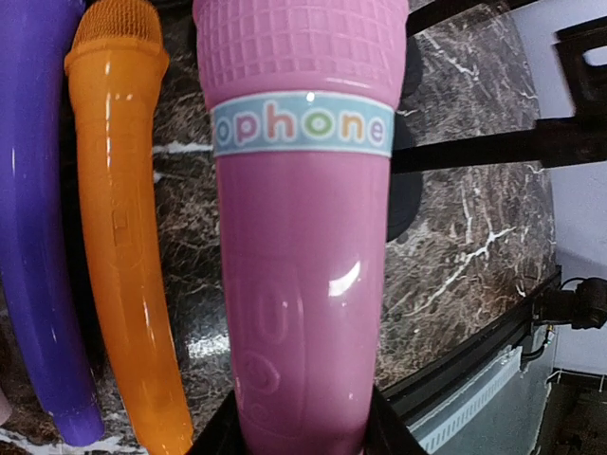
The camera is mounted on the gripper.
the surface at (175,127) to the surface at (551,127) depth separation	1.7 in
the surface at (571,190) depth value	23.0 in
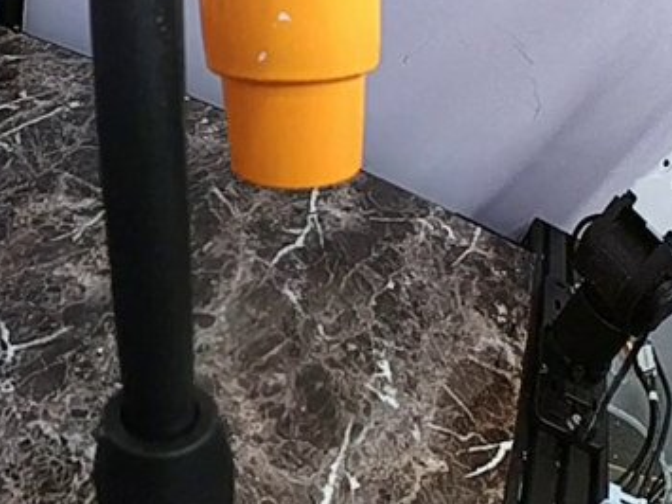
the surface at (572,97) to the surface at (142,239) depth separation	22.7 in
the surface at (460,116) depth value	27.3 in
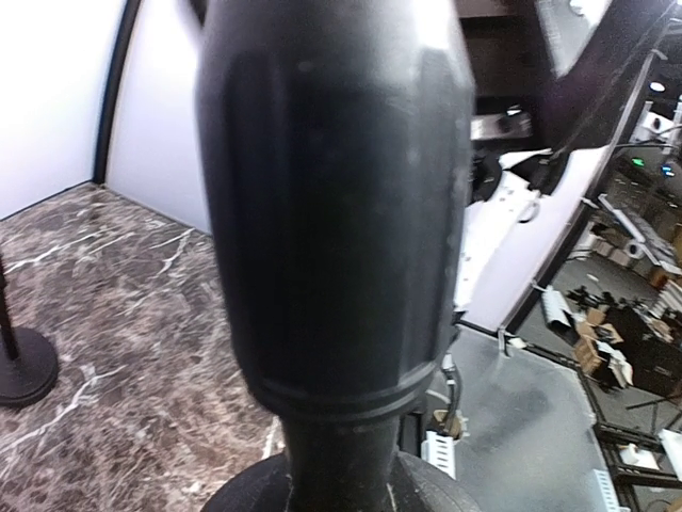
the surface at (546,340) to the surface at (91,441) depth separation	88.2 in
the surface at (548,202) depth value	24.6 in
